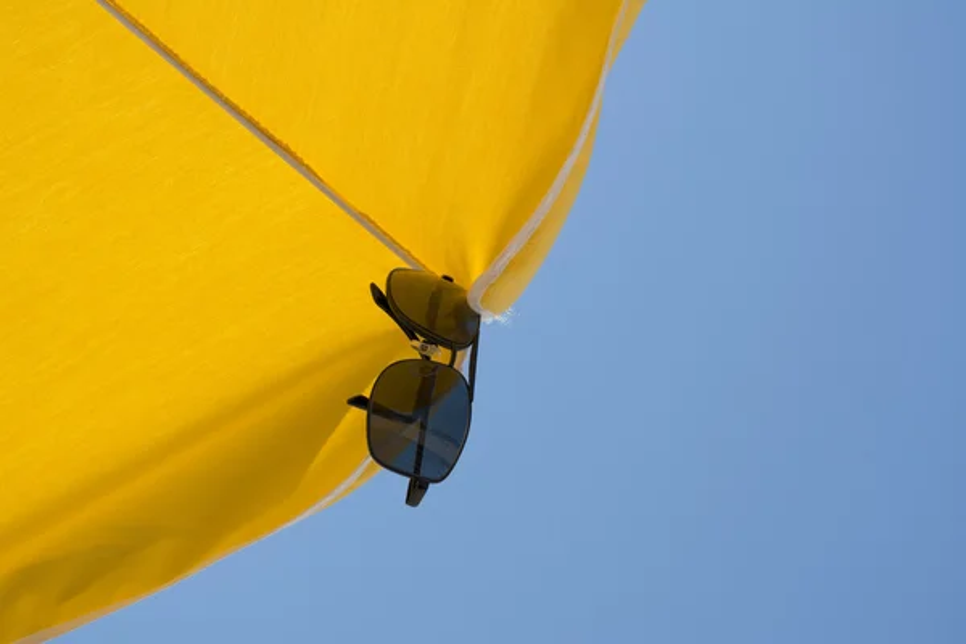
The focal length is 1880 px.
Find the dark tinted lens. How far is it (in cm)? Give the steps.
Position in the image: (419, 419)
Endpoints: (412, 475), (424, 361)
Span in pixels = √((424 − 412)² + (475 − 361)²) = 115 px
Real span ≈ 5.6 cm
Depth = focal length × real span / span in pixels = 1880 × 5.6 / 115 = 91.5 cm
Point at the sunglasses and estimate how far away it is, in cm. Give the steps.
Position in the image: (422, 382)
Endpoints: (412, 506), (432, 274)
Span in pixels = √((432 − 412)² + (506 − 274)²) = 233 px
Real span ≈ 11.4 cm
Depth = focal length × real span / span in pixels = 1880 × 11.4 / 233 = 92.0 cm
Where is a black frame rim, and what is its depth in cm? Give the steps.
Position in the image: (372, 414)
Endpoints: (396, 474), (445, 364)
Span in pixels = √((445 − 396)² + (474 − 364)²) = 120 px
Real span ≈ 5.8 cm
Depth = focal length × real span / span in pixels = 1880 × 5.8 / 120 = 90.9 cm
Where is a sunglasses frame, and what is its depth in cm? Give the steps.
Position in the image: (424, 353)
Endpoints: (417, 504), (419, 271)
Span in pixels = √((419 − 417)² + (504 − 271)²) = 233 px
Real span ≈ 11.3 cm
Depth = focal length × real span / span in pixels = 1880 × 11.3 / 233 = 91.2 cm
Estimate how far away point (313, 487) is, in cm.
97.7
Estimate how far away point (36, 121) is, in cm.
95.0
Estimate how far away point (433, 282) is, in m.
0.902
